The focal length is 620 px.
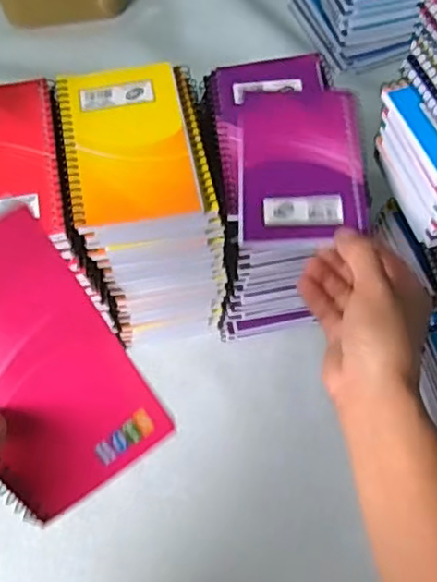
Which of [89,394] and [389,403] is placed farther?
[389,403]

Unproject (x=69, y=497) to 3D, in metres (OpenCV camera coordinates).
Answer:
(-0.071, 0.099, 0.287)

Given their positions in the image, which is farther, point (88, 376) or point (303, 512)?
point (303, 512)

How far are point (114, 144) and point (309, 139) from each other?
13.3 cm

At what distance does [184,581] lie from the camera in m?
0.49

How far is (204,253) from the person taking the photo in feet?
1.48

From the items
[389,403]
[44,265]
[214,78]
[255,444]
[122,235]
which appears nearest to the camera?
[44,265]

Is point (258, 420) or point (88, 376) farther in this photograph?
point (258, 420)

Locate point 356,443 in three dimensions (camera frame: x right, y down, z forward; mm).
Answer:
(77, 86, 337)

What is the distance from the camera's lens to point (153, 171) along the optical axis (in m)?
0.42

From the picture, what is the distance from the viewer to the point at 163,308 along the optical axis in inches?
20.49

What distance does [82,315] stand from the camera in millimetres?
276

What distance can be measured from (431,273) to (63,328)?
298 mm

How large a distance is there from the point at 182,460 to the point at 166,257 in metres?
0.19

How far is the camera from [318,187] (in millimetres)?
420

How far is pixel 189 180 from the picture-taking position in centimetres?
41.4

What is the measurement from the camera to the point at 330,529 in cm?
49.0

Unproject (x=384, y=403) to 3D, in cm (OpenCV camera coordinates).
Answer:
(8.9, 6.1, 32.5)

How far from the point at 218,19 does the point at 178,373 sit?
1.543 feet

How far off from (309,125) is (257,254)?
100 millimetres

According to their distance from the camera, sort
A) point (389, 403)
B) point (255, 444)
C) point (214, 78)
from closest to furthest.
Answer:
point (389, 403) < point (214, 78) < point (255, 444)

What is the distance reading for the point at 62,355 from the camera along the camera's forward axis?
0.28 m

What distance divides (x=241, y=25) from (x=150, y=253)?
1.530 feet
